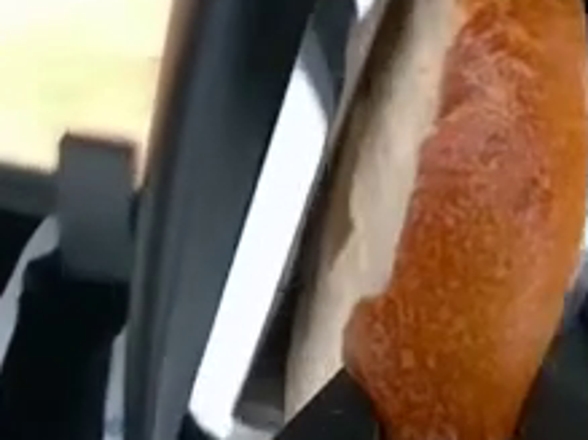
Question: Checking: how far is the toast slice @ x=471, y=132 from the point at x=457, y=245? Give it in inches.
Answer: 0.5

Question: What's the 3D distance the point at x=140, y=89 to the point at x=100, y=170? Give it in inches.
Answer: 1.3

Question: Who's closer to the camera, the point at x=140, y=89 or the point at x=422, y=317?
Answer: point at x=422, y=317

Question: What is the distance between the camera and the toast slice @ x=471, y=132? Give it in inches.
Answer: 3.4

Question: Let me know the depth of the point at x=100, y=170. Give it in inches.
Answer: 11.9

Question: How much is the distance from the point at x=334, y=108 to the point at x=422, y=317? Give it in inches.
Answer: 1.1

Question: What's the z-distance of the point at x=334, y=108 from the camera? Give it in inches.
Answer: 4.1

